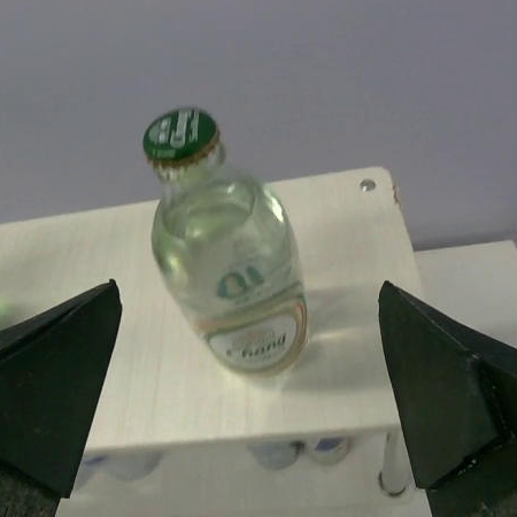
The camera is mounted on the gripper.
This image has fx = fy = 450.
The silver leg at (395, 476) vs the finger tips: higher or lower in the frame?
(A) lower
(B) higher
A
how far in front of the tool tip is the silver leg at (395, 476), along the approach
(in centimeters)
1.5 centimetres
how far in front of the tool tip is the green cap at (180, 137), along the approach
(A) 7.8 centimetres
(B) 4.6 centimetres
B
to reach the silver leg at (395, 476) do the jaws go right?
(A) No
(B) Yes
B
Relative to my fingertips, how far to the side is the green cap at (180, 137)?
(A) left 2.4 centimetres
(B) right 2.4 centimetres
A
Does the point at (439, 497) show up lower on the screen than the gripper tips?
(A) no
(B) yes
B
